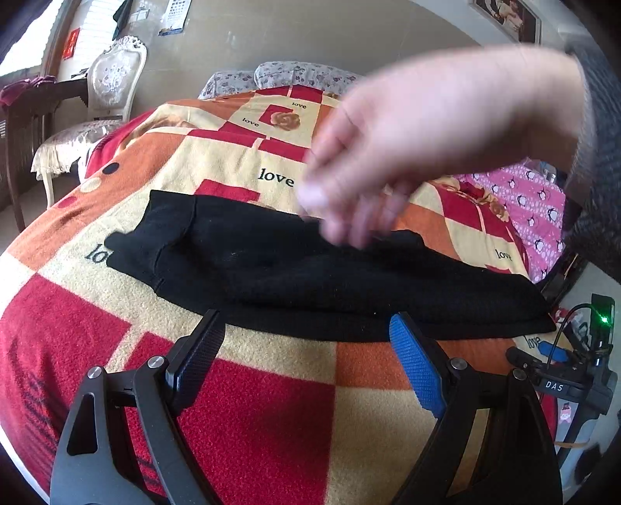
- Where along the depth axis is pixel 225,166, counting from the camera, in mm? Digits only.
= 329
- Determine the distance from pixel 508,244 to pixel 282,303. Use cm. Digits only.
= 58.1
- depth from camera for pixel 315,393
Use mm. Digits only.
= 125
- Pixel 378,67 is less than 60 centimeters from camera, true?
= No.
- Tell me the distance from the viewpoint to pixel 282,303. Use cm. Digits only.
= 16.3
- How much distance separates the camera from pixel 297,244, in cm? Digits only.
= 19.0
